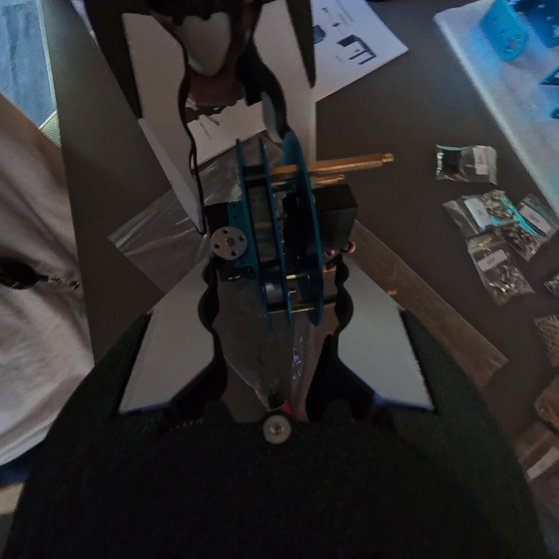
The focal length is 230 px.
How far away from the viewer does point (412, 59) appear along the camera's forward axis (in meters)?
0.259

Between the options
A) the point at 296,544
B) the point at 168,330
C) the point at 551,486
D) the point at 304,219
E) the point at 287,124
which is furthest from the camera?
the point at 551,486

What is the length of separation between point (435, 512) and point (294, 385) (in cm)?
16.4

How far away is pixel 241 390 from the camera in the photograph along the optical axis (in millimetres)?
196

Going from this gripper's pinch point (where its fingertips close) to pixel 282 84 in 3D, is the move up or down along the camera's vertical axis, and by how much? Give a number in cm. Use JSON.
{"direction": "up", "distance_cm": 9.3}

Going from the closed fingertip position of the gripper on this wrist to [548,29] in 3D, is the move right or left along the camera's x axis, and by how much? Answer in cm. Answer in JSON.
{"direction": "right", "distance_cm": 28.9}

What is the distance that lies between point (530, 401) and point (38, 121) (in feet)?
6.131

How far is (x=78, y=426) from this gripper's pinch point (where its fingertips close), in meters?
0.118

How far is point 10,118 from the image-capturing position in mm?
205

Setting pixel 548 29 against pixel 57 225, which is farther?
pixel 548 29

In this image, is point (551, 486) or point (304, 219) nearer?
point (304, 219)

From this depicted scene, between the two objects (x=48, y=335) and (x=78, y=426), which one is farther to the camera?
(x=48, y=335)

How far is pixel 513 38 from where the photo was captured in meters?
0.239

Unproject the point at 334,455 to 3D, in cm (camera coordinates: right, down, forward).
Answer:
(1.1, 3.6, 4.7)

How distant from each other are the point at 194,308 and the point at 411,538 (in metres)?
0.081

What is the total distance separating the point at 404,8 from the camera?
0.273m

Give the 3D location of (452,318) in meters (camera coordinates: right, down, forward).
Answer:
(0.152, 0.034, 0.206)

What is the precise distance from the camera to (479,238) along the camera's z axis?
0.220 meters

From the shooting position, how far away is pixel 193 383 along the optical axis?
65 millimetres

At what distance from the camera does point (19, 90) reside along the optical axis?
3.811ft

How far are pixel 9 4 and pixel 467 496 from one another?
245.4 centimetres

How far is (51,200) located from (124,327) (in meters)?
0.142

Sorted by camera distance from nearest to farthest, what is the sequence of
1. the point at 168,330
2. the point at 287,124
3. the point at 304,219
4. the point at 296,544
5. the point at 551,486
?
1. the point at 296,544
2. the point at 168,330
3. the point at 304,219
4. the point at 287,124
5. the point at 551,486

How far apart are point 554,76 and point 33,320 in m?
0.558

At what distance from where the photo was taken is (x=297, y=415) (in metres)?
0.192

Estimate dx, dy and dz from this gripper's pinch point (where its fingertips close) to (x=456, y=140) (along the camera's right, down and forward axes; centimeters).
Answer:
(18.3, -12.8, 8.9)

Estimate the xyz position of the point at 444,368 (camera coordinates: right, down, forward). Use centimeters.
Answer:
(4.8, 2.6, 6.9)
